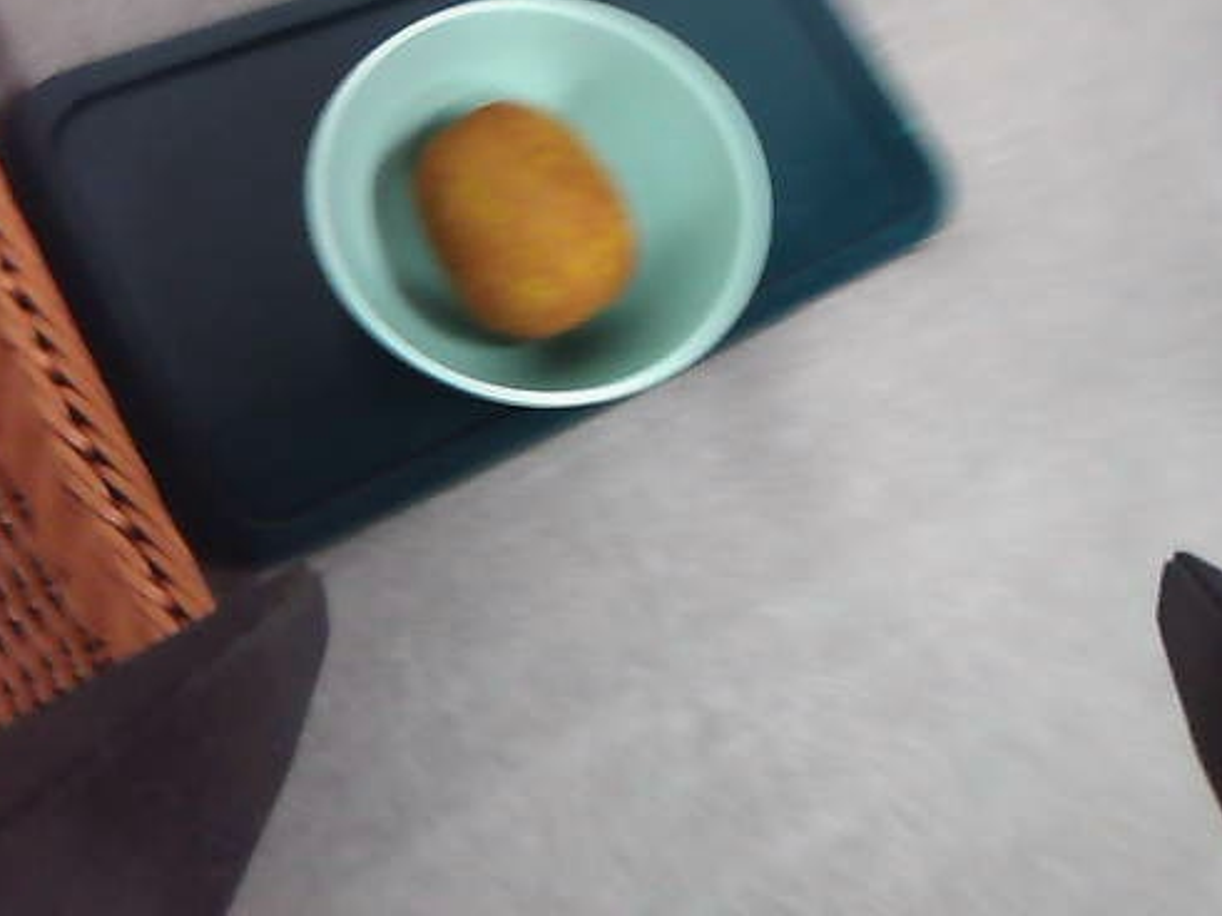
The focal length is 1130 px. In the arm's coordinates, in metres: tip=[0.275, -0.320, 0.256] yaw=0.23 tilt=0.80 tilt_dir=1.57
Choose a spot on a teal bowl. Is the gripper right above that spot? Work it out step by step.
Teal bowl: at (633, 88)
Where the gripper would land: (577, 731)
Error right in the image ≈ 0.001 m
Error up in the image ≈ 0.186 m
Image right, in the arm's axes = (cos(yaw), sin(yaw)) = (cos(0.23), sin(0.23)) = (0.974, 0.228)
Image up, in the arm's axes = (-sin(yaw), cos(yaw)) = (-0.228, 0.974)
Move = error right × image right + error up × image up = 0.001 × (0.974, 0.228) + 0.186 × (-0.228, 0.974) = (-0.041, 0.181) m
New position = tip + move = (0.275, -0.320) + (-0.041, 0.181) = (0.234, -0.139) m
Distance to move = √((-0.041)² + 0.181²) = 0.186 m
Lined up (within 0.02 m)? 0.186 ≥ 0.02, so no
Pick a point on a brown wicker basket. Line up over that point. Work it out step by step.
Brown wicker basket: at (63, 566)
Where the gripper would land: (577, 731)
Error right in the image ≈ -0.136 m
Error up in the image ≈ 0.037 m
Image right, in the arm's axes = (cos(yaw), sin(yaw)) = (cos(0.23), sin(0.23)) = (0.974, 0.228)
Image up, in the arm's axes = (-sin(yaw), cos(yaw)) = (-0.228, 0.974)
Move = error right × image right + error up × image up = -0.136 × (0.974, 0.228) + 0.037 × (-0.228, 0.974) = (-0.141, 0.005) m
New position = tip + move = (0.275, -0.320) + (-0.141, 0.005) = (0.134, -0.315) m
Distance to move = √((-0.141)² + 0.005²) = 0.141 m
Lined up already (within 0.02 m)? 0.141 ≥ 0.02, so no
